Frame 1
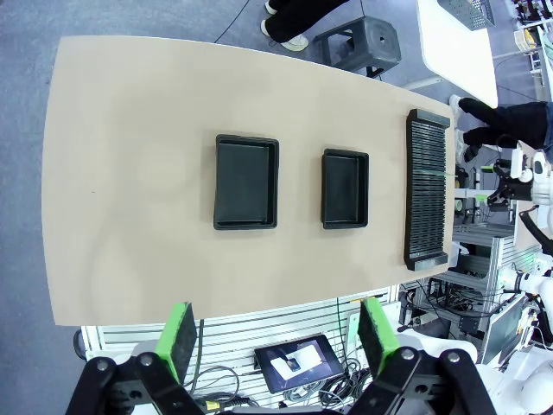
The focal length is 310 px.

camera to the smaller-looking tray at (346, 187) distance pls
I'd say 771 millimeters.

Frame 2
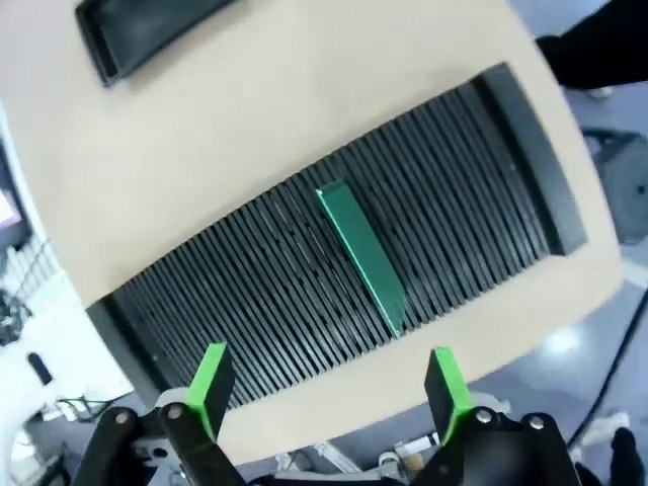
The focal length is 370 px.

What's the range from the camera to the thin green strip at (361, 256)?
The depth is 263 millimeters.

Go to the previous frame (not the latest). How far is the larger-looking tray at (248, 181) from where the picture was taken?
Maybe 660 millimeters.

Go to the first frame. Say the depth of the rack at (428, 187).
887 millimeters, roughly.

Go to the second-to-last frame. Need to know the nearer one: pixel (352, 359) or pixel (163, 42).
Pixel (163, 42), I think.

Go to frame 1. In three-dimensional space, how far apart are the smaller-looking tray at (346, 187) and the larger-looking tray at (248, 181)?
Somewhere around 260 millimeters.

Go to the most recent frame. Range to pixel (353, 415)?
Close to 376 millimeters.

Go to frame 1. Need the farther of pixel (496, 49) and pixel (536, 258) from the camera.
Pixel (496, 49) is deeper.

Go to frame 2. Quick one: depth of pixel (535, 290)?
Estimated at 332 millimeters.

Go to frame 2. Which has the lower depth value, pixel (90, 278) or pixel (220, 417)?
Pixel (220, 417) is in front.

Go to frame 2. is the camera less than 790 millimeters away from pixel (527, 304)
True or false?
true

